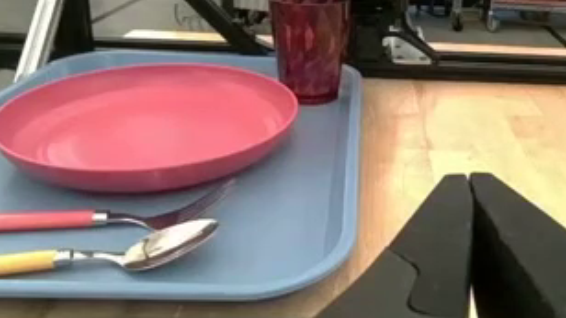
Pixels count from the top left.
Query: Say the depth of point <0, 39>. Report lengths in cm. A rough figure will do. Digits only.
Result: 84
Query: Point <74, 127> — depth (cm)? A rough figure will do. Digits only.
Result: 58
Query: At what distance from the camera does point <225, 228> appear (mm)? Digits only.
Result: 436
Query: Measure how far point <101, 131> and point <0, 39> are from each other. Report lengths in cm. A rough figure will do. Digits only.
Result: 35
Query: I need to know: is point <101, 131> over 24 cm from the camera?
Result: yes
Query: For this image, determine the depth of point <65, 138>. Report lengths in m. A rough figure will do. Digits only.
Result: 0.56
